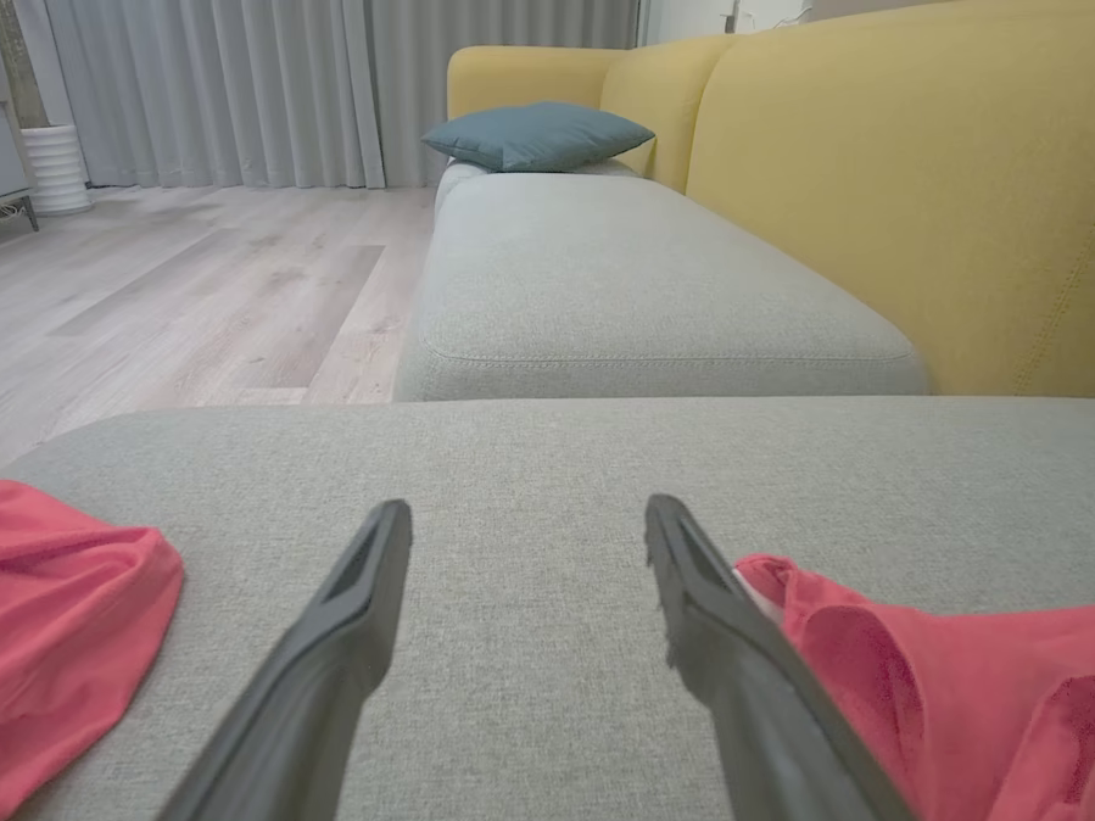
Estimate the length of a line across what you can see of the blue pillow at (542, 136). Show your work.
Physical size: about 65.0 cm
Edge pixels: (424, 136), (653, 136)
Apparent size = 653 - 424 = 229 px
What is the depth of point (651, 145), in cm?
168.5
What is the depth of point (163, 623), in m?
0.228
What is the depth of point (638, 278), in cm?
67.6
